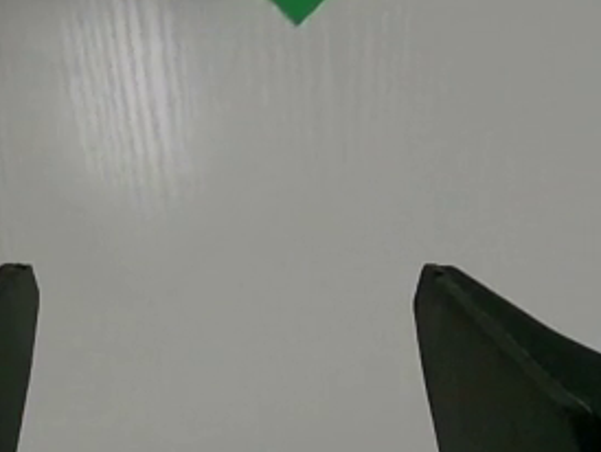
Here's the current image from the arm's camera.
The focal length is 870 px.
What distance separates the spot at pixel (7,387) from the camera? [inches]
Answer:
Somewhere near 5.3in.
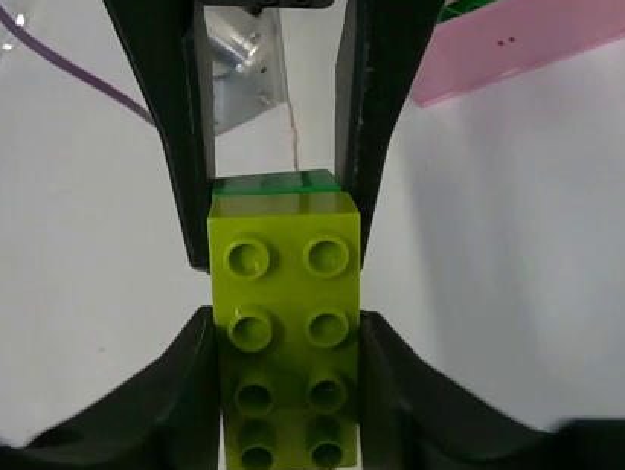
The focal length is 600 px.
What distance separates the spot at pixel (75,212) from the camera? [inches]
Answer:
Somewhere near 25.3in.
